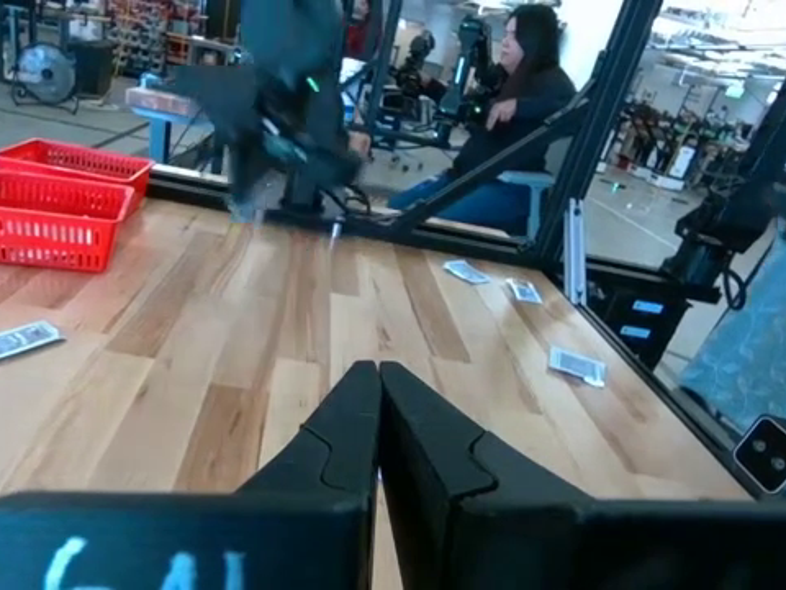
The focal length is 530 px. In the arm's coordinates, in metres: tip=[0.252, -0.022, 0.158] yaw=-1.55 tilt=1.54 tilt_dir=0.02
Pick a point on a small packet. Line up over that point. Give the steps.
Small packet: at (10, 343)
Going straight down, the gripper lands: below the image
Offset right in the image ≈ -0.220 m
Offset up in the image ≈ 0.246 m
Image right, in the arm's axes = (cos(yaw), sin(yaw)) = (cos(-1.55), sin(-1.55)) = (0.021, -1.000)
Image up, in the arm's axes = (-sin(yaw), cos(yaw)) = (1.000, 0.021)
Move = offset right × image right + offset up × image up = -0.220 × (0.021, -1.000) + 0.246 × (1.000, 0.021) = (0.241, 0.225) m
Target = tip + move = (0.252, -0.022) + (0.241, 0.225) = (0.493, 0.203) m
Distance to move = √(0.241² + 0.225²) = 0.330 m
Lined up before moving (within 0.02 m)? 0.330 ≥ 0.02, so no
